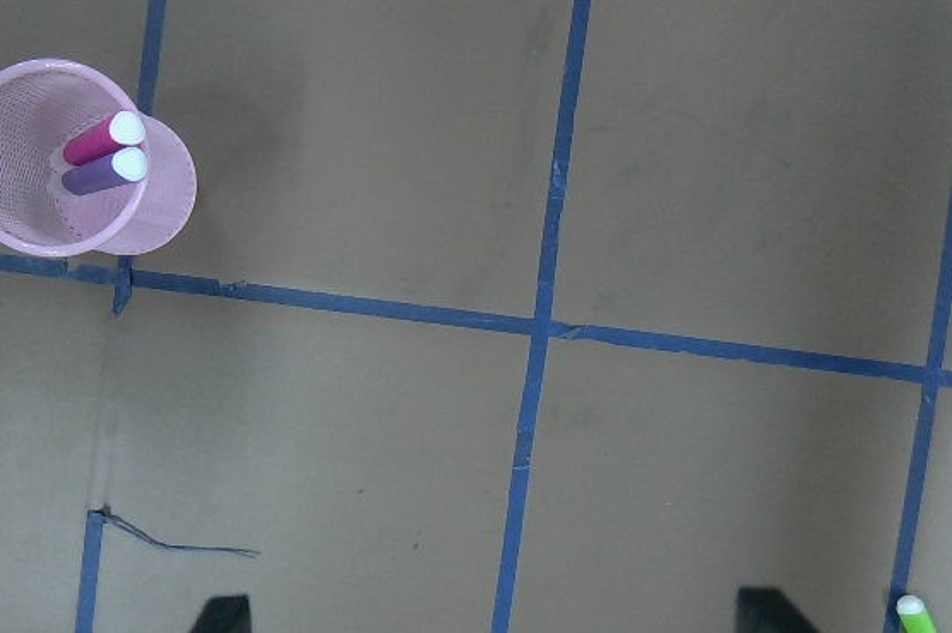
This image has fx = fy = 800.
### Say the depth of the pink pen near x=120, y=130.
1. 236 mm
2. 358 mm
2

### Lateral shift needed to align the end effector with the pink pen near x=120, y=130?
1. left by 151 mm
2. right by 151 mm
1

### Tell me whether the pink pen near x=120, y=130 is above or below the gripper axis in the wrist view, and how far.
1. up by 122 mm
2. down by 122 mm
1

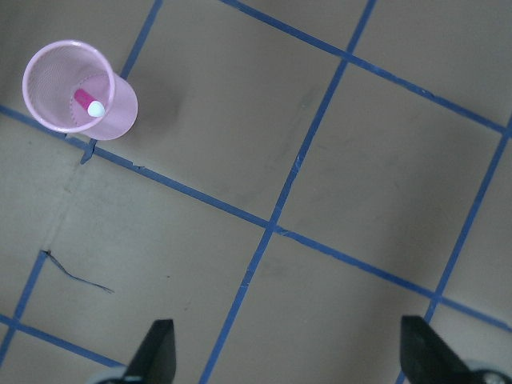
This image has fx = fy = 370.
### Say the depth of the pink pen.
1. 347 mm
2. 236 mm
1

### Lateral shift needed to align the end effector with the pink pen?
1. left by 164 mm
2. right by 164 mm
1

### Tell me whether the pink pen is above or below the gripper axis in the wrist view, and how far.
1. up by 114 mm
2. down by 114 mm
1

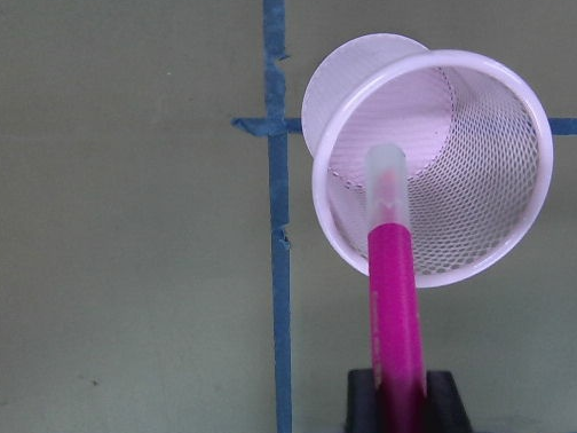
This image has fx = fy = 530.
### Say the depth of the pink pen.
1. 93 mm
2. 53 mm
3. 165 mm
3

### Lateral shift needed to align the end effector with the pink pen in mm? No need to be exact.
left by 1 mm

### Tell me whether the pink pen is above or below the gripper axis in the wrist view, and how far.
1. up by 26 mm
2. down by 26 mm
1

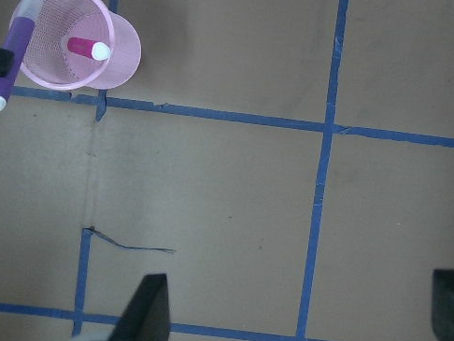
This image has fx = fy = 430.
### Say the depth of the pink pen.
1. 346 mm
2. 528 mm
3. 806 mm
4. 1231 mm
1

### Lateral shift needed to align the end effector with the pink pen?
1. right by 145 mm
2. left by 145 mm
2

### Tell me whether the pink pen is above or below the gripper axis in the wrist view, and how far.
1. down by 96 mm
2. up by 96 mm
2

